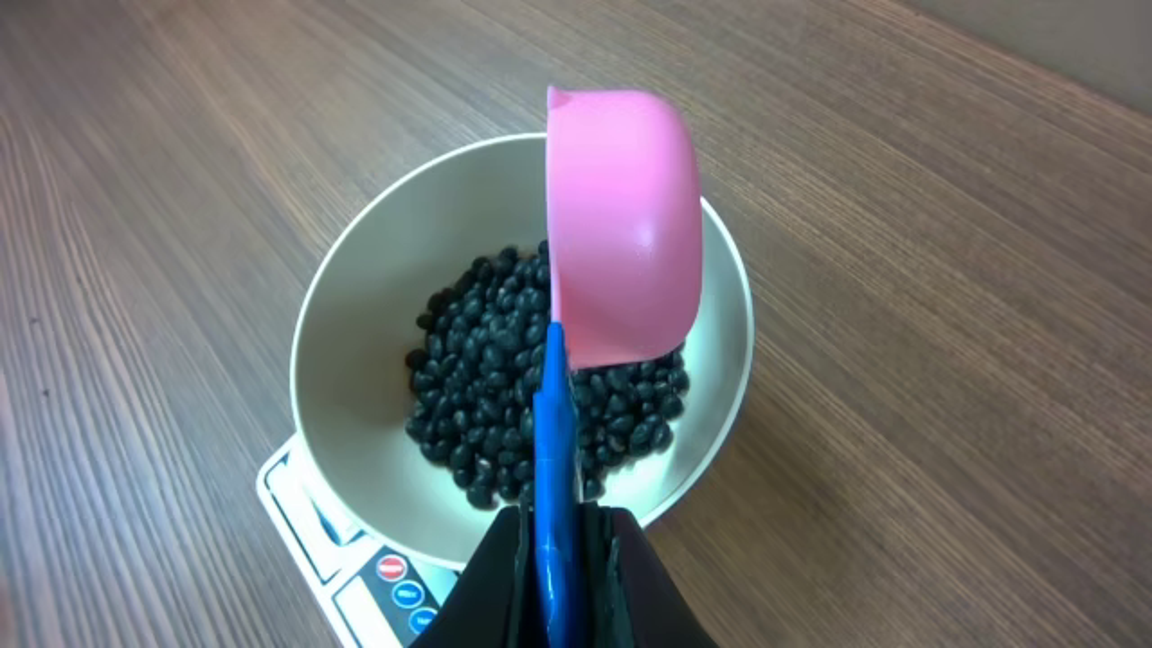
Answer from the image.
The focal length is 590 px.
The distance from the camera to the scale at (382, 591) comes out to 25.9 centimetres.
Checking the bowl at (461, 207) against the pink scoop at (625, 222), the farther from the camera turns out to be the bowl.
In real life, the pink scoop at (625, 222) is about 6.4 centimetres long.
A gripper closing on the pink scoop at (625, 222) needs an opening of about 3.4 centimetres.
